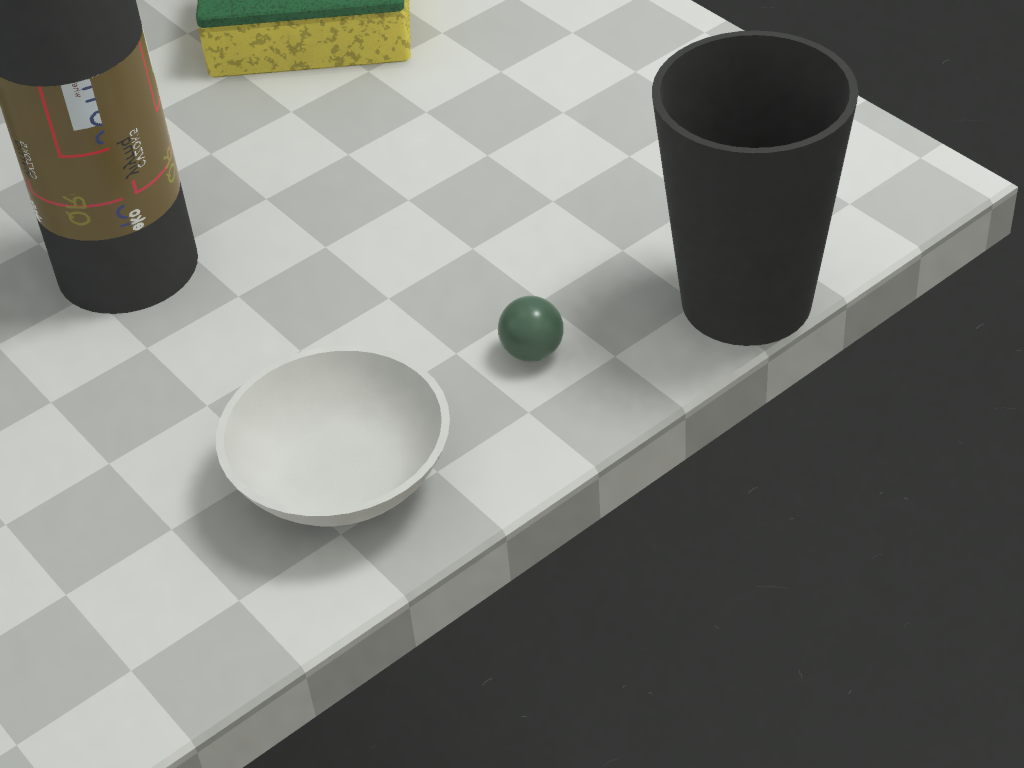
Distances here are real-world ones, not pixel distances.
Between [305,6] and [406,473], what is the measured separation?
0.28m

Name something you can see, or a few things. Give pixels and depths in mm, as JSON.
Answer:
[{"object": "cup", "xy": [751, 195], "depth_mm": 655}, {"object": "bowl", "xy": [333, 434], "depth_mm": 695}]

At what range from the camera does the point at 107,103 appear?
2.258ft

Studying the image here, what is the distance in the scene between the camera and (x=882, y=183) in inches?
30.90

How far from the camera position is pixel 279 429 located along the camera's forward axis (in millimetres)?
691

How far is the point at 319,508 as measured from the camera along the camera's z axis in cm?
66.9

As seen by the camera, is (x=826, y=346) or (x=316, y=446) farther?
(x=826, y=346)

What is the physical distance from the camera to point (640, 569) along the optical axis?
1.57 metres

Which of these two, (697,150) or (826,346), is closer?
(697,150)

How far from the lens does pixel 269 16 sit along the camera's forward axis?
33.33 inches

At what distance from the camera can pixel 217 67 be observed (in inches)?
34.05

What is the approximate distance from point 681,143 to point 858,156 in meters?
0.17

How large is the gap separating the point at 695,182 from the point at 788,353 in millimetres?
99

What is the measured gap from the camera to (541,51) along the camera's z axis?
0.87m

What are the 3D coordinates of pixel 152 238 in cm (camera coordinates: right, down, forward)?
(-14.5, -5.9, 73.9)

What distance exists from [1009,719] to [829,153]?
90.7 cm

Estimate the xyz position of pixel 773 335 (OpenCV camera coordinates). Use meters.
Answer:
(0.103, -0.019, 0.717)

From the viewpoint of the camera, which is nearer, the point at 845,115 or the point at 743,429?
the point at 845,115
